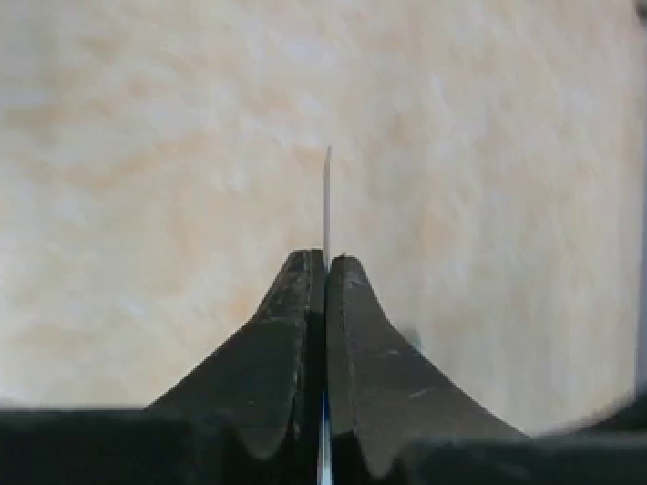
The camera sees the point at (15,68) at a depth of 31.6 cm.
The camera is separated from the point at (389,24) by 48.6 cm.
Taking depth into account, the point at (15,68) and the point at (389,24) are 24.8 cm apart.
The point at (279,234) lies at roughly 43.7 cm from the camera.
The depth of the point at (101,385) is 36.5 cm.
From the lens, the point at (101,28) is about 34.1 cm away.
